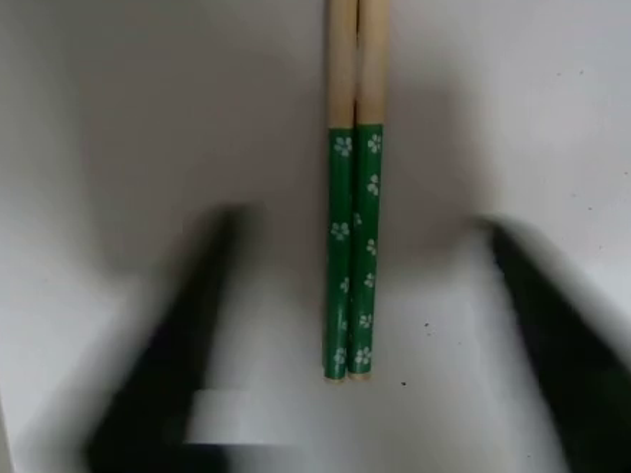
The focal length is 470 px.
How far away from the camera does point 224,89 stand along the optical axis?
0.406 ft

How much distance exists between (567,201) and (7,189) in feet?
0.527

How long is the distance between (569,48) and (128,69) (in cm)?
11.8

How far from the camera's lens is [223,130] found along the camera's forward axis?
12.7 centimetres

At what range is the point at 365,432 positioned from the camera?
16.5 cm

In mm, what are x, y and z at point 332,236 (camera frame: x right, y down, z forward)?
(5, 0, 134)

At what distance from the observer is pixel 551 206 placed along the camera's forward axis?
0.142 metres

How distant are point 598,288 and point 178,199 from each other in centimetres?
13.6

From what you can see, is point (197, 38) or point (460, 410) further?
point (460, 410)

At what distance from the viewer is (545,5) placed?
0.122 metres

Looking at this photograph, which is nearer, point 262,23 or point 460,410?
point 262,23

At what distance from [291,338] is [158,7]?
10.0 cm

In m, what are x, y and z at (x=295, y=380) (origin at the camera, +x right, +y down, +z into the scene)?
(-0.007, 0.048, 0.156)

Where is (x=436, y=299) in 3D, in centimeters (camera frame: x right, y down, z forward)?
(3.9, 2.0, 14.9)

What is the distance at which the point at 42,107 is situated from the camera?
0.122 m

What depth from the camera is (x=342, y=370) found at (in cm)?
15.0

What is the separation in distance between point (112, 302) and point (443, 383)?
4.35 inches

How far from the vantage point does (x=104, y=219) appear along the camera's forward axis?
13.3 centimetres

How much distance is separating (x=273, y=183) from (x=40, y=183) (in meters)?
0.063

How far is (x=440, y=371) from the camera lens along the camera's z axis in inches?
6.22
